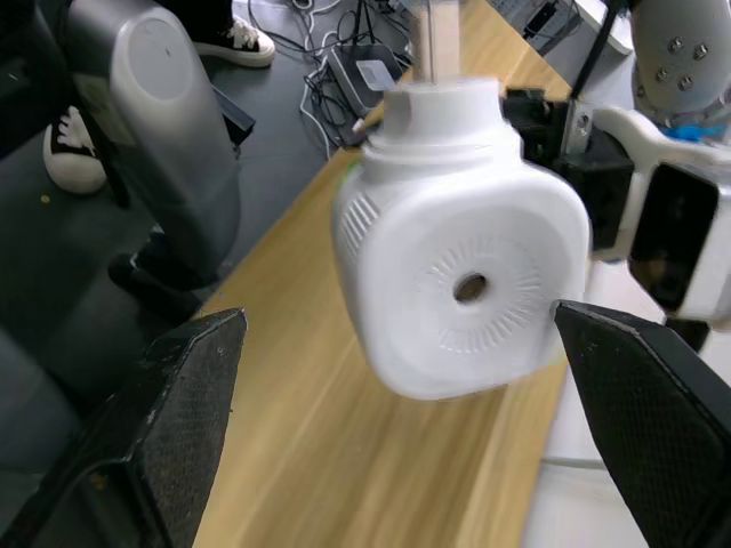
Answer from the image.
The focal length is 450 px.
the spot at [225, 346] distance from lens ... 9.2 cm.
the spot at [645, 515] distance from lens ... 7.1 cm.
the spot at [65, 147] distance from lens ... 79.4 cm.
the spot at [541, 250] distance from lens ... 10.2 cm.
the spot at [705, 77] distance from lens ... 20.0 cm.
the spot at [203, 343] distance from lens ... 8.0 cm.
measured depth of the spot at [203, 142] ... 39.8 cm.
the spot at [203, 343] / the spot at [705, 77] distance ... 24.2 cm.
